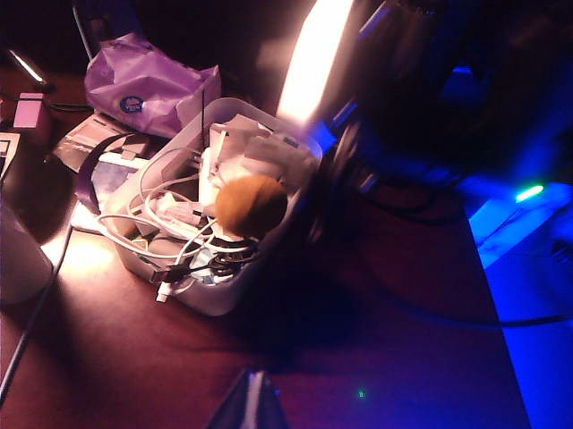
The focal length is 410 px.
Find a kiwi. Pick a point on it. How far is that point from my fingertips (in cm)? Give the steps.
Where the fingertips would meet: pixel (254, 378), depth ~ 9.5 cm
Kiwi: pixel (252, 204), depth ~ 36.3 cm
Ahead = object depth - fingertip depth = 36.3 - 9.5 = 26.8 cm
Right of the fingertips ~ -2.8 cm
Down from the fingertips ~ -4.8 cm
Total distance = sqrt(ahead**2 + right**2 + down**2) = sqrt(26.8**2 + (-2.8)**2 + (-4.8)**2) = 27.4 cm
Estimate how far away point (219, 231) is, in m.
0.405
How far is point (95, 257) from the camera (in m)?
0.451
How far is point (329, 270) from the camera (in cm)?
48.9
